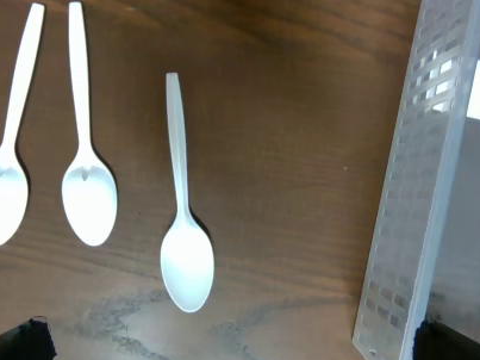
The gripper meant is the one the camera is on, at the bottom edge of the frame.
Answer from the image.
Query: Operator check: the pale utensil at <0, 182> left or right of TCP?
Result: left
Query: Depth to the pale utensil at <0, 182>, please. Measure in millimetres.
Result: ~265 millimeters
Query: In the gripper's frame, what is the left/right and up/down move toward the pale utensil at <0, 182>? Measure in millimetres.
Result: left by 158 millimeters, down by 30 millimeters
